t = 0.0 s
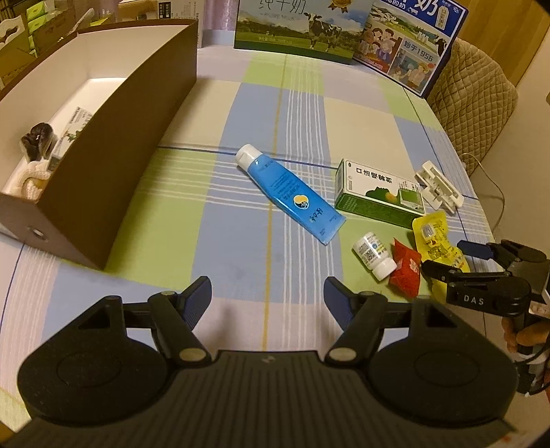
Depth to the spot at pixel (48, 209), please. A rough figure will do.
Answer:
Somewhere near 11 centimetres.
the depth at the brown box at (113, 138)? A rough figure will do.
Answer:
The depth is 18 centimetres.
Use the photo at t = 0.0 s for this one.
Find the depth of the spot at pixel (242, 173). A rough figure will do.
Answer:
That's 28 centimetres.
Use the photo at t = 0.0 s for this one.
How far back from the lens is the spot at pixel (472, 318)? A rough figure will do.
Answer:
The camera is 22 centimetres from the spot at pixel (472, 318).
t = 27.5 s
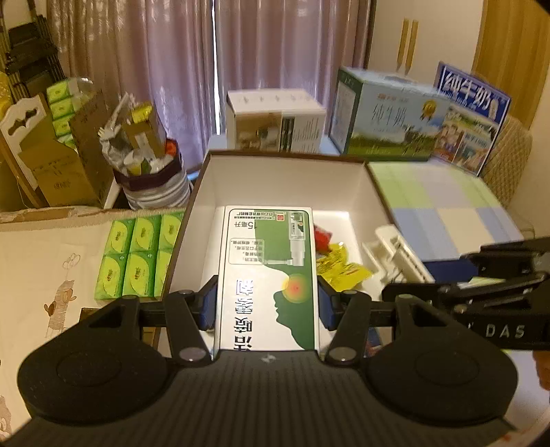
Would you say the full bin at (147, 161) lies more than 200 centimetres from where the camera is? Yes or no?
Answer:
no
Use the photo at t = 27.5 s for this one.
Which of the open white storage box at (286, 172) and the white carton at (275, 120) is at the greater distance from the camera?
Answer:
the white carton
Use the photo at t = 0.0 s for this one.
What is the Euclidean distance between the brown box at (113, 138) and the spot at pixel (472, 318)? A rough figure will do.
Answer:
Estimated: 43 centimetres.
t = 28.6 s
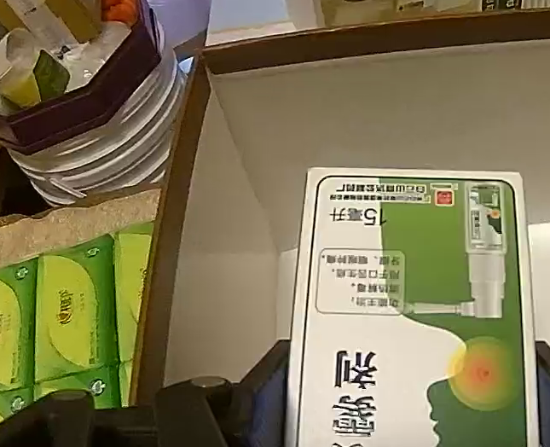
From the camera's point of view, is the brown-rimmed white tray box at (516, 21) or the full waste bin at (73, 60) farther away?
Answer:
the full waste bin
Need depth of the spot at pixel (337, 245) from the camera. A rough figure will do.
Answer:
14 centimetres or so.
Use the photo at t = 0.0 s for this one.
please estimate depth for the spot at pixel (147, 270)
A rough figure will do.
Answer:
21 centimetres, roughly.
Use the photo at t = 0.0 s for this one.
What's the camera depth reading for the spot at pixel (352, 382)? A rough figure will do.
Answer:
Around 5 centimetres.
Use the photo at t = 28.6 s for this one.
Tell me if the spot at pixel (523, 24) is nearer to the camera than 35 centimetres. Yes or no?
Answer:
yes
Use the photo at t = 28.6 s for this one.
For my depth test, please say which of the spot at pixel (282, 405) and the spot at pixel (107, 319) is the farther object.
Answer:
The farther one is the spot at pixel (107, 319).
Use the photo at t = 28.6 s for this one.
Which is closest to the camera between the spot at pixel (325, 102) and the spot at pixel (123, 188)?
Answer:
The nearer one is the spot at pixel (325, 102).
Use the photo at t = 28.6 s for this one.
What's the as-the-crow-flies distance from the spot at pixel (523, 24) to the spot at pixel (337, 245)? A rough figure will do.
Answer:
Roughly 9 centimetres in a straight line.
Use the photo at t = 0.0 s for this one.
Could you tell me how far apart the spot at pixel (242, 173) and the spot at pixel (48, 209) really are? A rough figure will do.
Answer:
20 centimetres
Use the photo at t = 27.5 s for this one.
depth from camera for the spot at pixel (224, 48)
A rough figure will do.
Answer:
Maybe 107 centimetres.
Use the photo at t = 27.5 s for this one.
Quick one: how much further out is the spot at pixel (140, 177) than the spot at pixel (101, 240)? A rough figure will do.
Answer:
Just about 16 centimetres.
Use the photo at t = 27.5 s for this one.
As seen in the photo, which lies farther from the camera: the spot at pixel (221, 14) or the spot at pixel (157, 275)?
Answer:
It would be the spot at pixel (221, 14).
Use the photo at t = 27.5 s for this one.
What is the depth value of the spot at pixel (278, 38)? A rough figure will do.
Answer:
Around 109 centimetres.
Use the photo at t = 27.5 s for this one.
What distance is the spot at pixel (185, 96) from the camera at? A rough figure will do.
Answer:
It's 126 centimetres away.
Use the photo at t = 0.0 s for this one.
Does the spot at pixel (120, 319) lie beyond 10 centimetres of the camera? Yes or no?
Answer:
no
